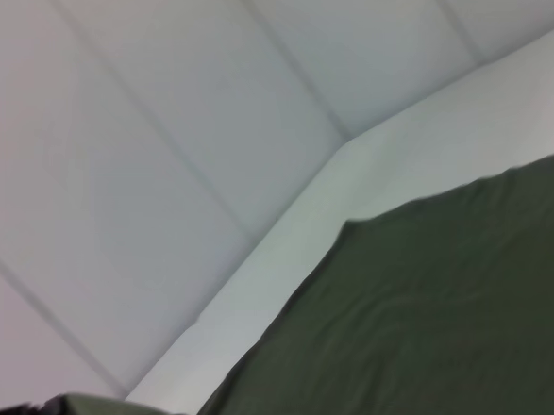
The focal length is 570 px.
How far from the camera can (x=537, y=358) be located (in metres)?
0.367

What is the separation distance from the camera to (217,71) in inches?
48.33

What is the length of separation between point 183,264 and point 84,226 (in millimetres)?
191

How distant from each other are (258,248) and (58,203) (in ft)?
1.241

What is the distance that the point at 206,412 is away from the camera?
0.641 meters

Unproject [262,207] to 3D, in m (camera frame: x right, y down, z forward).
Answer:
(-0.030, 0.001, 1.204)

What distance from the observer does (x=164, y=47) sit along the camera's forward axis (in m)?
1.171

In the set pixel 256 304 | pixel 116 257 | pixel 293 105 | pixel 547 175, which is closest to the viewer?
pixel 547 175

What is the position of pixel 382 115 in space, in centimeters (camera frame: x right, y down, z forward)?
(23.8, -20.7, 128.7)

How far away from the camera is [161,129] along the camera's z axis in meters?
1.120

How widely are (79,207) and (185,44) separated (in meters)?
0.426

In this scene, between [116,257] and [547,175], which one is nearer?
[547,175]

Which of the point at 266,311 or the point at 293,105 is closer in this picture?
the point at 266,311

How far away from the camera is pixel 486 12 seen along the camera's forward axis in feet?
3.352

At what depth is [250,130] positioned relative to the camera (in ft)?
4.056

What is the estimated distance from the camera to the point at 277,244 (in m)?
1.051
